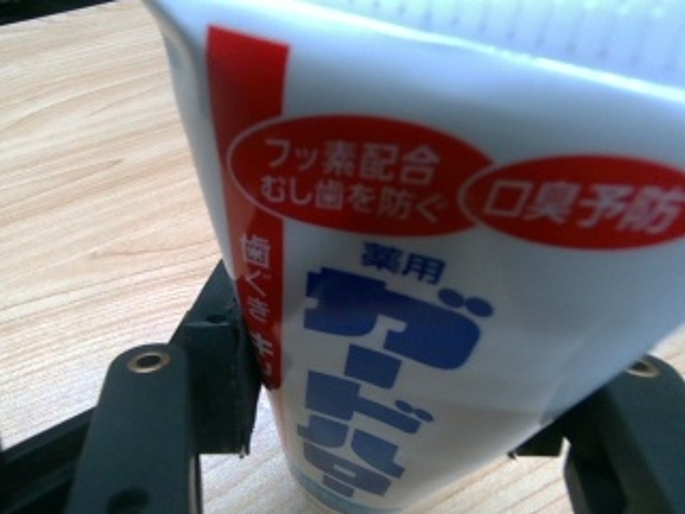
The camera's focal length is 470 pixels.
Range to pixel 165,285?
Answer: Approximately 0.196 metres.
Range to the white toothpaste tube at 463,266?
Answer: Approximately 0.045 metres.
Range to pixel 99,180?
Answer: Approximately 0.230 metres.
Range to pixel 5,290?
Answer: Approximately 0.191 metres.
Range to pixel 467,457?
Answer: Approximately 0.078 metres.
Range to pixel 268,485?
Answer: Approximately 0.153 metres.
